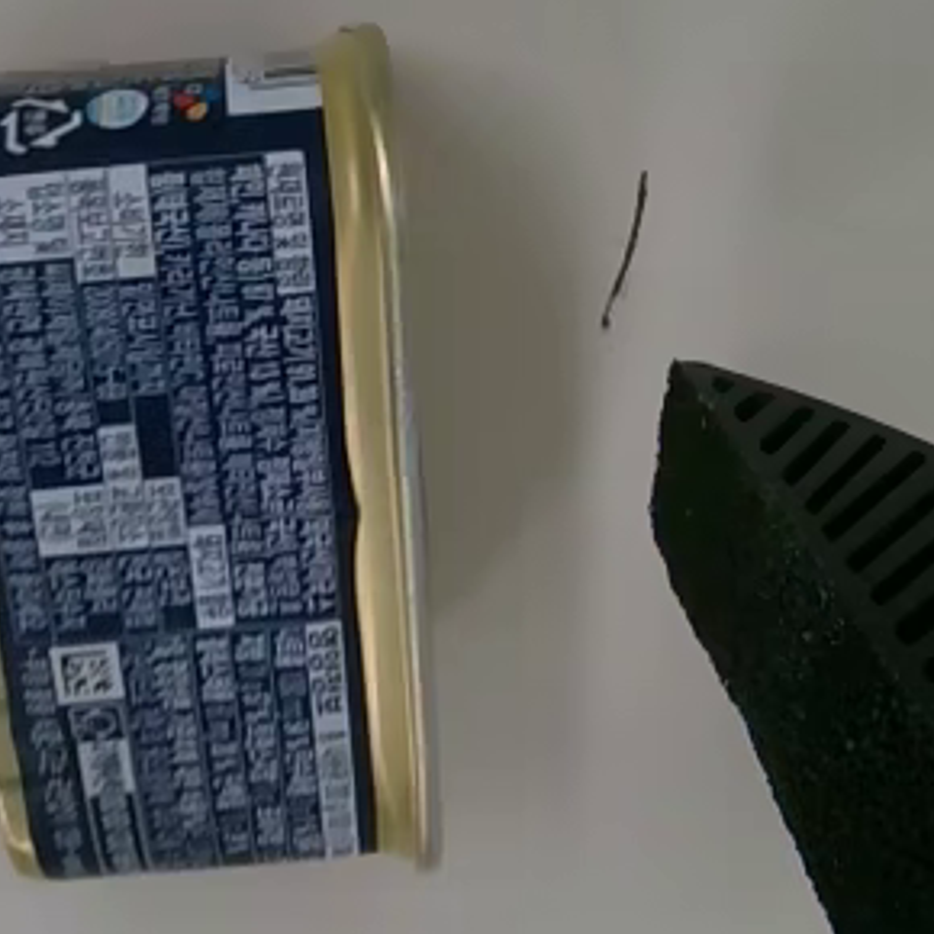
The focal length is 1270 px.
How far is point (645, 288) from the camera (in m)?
0.180
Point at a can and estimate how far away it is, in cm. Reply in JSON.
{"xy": [140, 262], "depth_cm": 12.0}
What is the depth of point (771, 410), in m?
0.109
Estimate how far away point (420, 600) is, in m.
0.137
